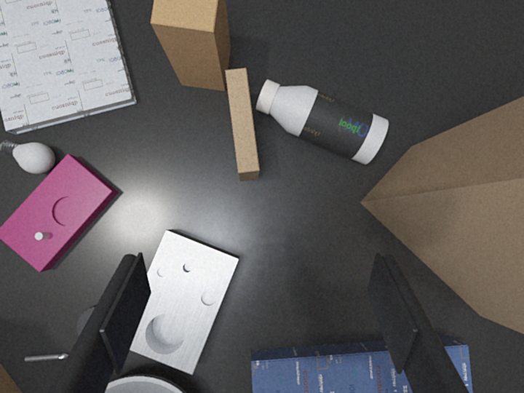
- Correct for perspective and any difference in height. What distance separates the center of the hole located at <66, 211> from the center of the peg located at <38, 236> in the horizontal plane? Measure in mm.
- Roughly 29mm
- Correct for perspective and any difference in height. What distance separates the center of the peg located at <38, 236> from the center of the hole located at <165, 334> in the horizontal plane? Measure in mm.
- Roughly 146mm
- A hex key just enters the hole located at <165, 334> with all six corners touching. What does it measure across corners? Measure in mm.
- Roughly 36mm
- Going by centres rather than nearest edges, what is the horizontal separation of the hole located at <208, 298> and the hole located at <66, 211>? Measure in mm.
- Roughly 158mm
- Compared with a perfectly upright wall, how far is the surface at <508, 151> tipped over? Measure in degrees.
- Roughly 0 deg
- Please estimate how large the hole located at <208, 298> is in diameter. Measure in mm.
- Roughly 14mm
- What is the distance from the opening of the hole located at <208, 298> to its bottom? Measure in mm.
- Roughly 6mm
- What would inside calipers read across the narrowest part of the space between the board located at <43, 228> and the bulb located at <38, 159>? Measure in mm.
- Roughly 5mm
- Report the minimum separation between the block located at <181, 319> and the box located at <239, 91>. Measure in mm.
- Roughly 71mm
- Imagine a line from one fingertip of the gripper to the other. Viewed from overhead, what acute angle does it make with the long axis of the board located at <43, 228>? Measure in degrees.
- Roughly 50 deg
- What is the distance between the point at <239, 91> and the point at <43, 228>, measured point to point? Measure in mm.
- Roughly 224mm
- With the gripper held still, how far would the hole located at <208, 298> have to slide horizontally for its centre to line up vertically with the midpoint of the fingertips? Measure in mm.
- Roughly 67mm
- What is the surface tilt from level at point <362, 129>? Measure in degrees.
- Roughly 5 deg
